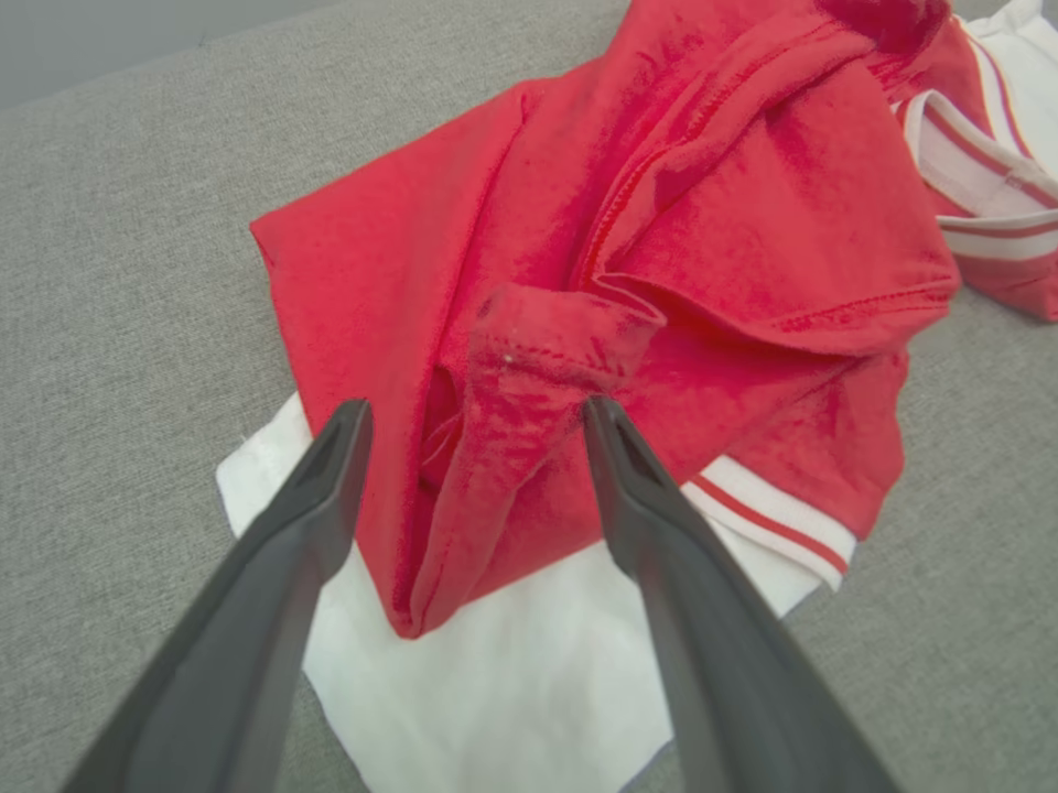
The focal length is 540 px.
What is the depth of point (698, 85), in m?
0.17
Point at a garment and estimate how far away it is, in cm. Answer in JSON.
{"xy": [508, 703], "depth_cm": 13.7}
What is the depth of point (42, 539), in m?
0.16
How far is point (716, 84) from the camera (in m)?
0.16
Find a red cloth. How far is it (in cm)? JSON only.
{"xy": [650, 238], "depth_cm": 15.7}
